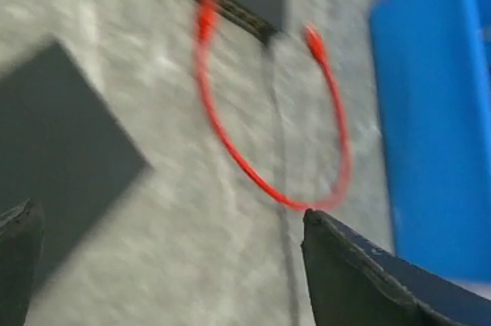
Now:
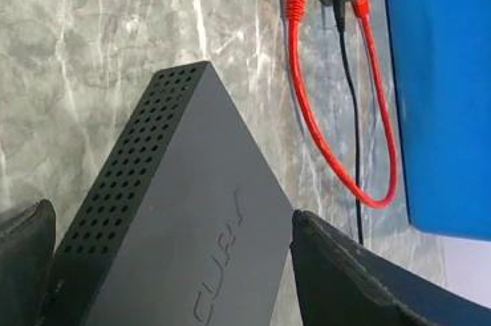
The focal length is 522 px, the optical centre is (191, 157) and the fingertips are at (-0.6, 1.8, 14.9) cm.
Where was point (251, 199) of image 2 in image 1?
[92, 145]
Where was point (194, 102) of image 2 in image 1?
[37, 62]
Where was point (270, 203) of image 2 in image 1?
[114, 151]
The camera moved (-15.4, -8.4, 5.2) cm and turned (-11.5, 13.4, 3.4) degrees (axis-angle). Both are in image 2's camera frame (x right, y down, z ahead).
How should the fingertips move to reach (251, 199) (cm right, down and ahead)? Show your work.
Same point in image 1: (92, 145)
Lens distortion: small
With the camera's turn undone = (92, 145) rotated by (11.5, -13.4, -3.4) degrees = (-52, 43)
Shift in x = -52 - 251 = -303 px
Pixels from centre = -52 - 191 = -243 px
Depth = (focal length × move right - pixels from centre × move ahead) / shift = (522 × (-15.4) - (-243) × 5.2) / (-303) = (-8038.8 - (-1263.6)) / (-303) = -6775.2 / (-303) = 22.4 cm
Right of the camera = (x - centre x) × depth / focal length = (251 - 191) × 22.4 / 522 = 2.6 cm
Down from the camera = (y - centre y) × depth / focal length = (199 - 157) × 22.4 / 522 = 1.8 cm
From the fingertips = (right, down, depth) - fingertips = (2.6, 1.8, 22.4) - (-0.6, 1.8, 14.9) = (3.2, 0.0, 7.5) cm
If I closed now, would that point be between the fingertips? no
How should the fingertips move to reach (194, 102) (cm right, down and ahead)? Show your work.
Same point in image 1: (37, 62)
Lens distortion: small
With the camera's turn undone = (37, 62) rotated by (11.5, -13.4, -3.4) degrees = (-134, -55)
Shift in x = -134 - 194 = -328 px
Pixels from centre = -134 - 191 = -325 px
Depth = (focal length × move right - pixels from centre × move ahead) / shift = (522 × (-15.4) - (-325) × 5.2) / (-328) = (-8038.8 - (-1690)) / (-328) = -6348.8 / (-328) = 19.4 cm
Right of the camera = (x - centre x) × depth / focal length = (194 - 191) × 19.4 / 522 = 0.1 cm
Down from the camera = (y - centre y) × depth / focal length = (102 - 157) × 19.4 / 522 = -2.0 cm
From the fingertips = (right, down, depth) - fingertips = (0.1, -2.0, 19.4) - (-0.6, 1.8, 14.9) = (0.7, -3.8, 4.5) cm
If I closed now, would that point be between the fingertips? no
